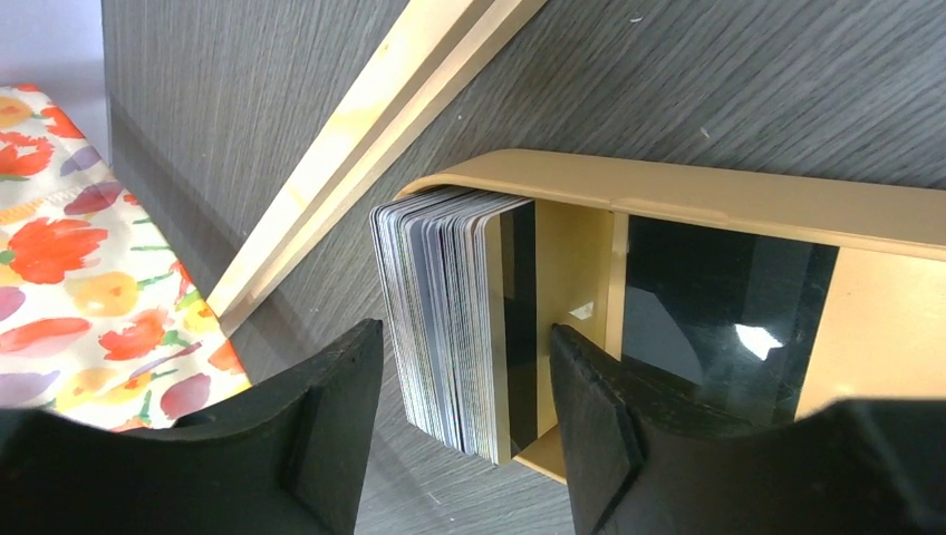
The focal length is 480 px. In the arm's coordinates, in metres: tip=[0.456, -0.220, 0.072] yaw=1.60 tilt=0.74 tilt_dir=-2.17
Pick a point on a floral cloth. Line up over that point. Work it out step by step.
Floral cloth: pixel (119, 357)
Going straight down, the gripper lands at: (464, 328)
Error right in the picture ≈ -0.211 m
Error up in the picture ≈ -0.080 m
Picture right, in the arm's axes = (cos(yaw), sin(yaw)) = (cos(1.60), sin(1.60)) = (-0.029, 1.000)
Picture up, in the arm's axes = (-sin(yaw), cos(yaw)) = (-1.000, -0.029)
Move = error right × picture right + error up × picture up = -0.211 × (-0.029, 1.000) + (-0.080) × (-1.000, -0.029) = (0.086, -0.209) m
Target = tip + move = (0.456, -0.220) + (0.086, -0.209) = (0.542, -0.429) m
Distance to move = √(0.086² + (-0.209)²) = 0.226 m
Already lined up (within 0.02 m)? 0.226 ≥ 0.02, so no
